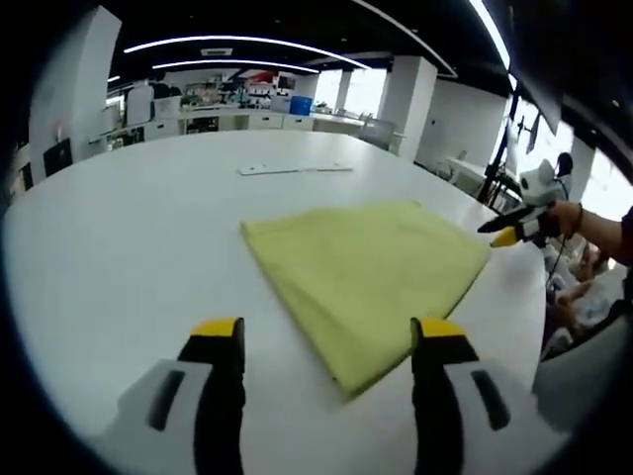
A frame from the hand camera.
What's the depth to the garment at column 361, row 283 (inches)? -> Approx. 8.2 in.
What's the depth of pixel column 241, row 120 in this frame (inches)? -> Approx. 84.4 in.
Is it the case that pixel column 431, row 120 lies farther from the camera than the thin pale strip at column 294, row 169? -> Yes.
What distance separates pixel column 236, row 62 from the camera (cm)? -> Approx. 431.8 cm.
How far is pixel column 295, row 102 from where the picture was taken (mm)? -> Approx. 2270 mm.
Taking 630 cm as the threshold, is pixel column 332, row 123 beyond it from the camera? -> No.
